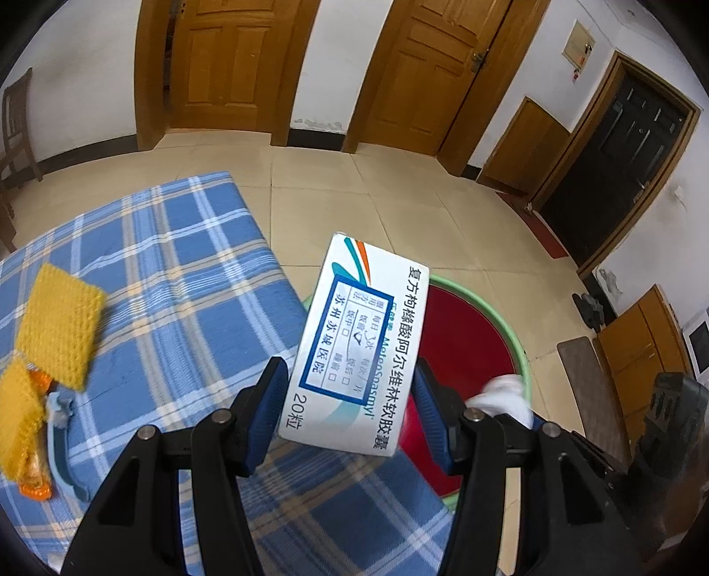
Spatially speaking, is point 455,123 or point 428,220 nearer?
point 428,220

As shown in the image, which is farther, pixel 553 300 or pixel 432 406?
pixel 553 300

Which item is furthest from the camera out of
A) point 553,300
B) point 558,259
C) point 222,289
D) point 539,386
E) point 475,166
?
point 475,166

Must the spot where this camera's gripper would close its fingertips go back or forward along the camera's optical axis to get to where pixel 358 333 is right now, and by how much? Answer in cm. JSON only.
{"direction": "back", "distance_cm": 2.3}

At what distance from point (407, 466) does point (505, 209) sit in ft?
7.293

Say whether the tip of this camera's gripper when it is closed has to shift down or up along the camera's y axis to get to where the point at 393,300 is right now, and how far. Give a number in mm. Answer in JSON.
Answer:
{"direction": "up", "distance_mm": 32}

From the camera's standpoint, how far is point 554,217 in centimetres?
199.1

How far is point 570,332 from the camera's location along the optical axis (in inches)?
46.30

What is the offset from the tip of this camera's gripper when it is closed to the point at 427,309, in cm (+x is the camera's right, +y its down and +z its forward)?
(9.4, -1.4, 19.4)

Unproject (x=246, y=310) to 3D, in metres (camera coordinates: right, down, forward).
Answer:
(-0.075, 0.013, 0.185)

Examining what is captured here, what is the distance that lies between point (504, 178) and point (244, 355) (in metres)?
2.516

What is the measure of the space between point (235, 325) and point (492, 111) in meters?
2.111

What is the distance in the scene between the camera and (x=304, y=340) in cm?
10.2

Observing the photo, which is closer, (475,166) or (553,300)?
(553,300)

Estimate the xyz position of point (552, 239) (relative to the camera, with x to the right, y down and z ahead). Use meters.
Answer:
(1.748, -0.462, 1.870)

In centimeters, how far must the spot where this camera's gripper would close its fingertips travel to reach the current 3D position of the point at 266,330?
7.8

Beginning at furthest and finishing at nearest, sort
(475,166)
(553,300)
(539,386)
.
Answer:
(475,166)
(553,300)
(539,386)

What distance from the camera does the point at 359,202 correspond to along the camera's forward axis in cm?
127.6

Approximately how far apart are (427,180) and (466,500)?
74.09 inches

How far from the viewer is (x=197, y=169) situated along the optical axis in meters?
1.142

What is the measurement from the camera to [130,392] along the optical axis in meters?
0.124

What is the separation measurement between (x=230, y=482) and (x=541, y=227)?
8.576 feet

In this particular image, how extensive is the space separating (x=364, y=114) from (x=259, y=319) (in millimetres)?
1655

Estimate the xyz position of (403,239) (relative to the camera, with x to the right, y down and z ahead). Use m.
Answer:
(0.232, -0.241, 1.196)

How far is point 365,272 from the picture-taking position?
11.6 cm

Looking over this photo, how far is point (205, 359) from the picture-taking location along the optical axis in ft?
0.510

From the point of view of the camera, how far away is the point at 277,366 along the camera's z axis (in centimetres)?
10.3
